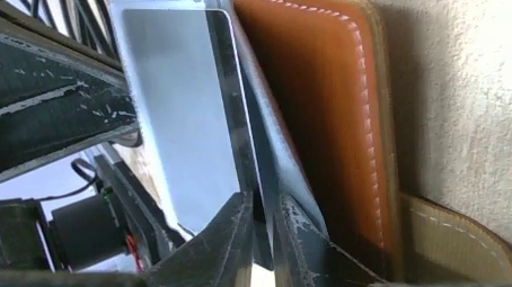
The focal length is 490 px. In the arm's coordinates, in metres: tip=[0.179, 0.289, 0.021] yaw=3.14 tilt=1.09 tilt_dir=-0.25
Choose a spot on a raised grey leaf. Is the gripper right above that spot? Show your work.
Raised grey leaf: pixel (175, 115)
Spot straight below the gripper: (261, 208)
Offset right in the image ≈ -0.037 m
Offset up in the image ≈ 0.016 m
Image right, in the arm's axes = (cos(yaw), sin(yaw)) = (cos(3.14), sin(3.14)) = (-1.000, 0.002)
Image up, in the arm's axes = (-sin(yaw), cos(yaw)) = (-0.002, -1.000)
Move = offset right · image right + offset up · image up = -0.037 · (-1.000, 0.002) + 0.016 · (-0.002, -1.000) = (0.037, -0.016) m
Target = tip + move = (0.179, 0.289) + (0.037, -0.016) = (0.216, 0.273) m
Length of the move = √(0.037² + (-0.016)²) = 0.040 m
Lined up (within 0.02 m)? 0.040 ≥ 0.02, so no
